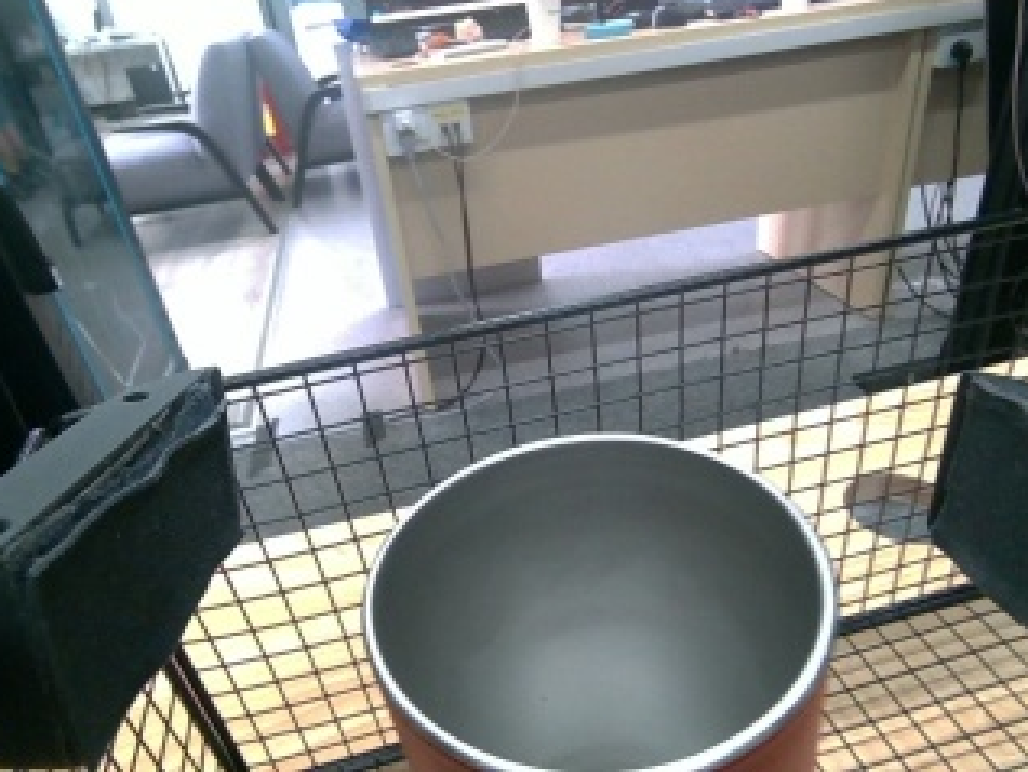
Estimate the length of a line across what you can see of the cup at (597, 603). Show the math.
True span ≈ 8.5 cm
Edge pixels: (368, 603), (835, 603)
Span in the image = 835 - 368 = 467 px
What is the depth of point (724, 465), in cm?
14.9
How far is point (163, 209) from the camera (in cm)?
282.1
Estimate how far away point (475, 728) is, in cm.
16.4
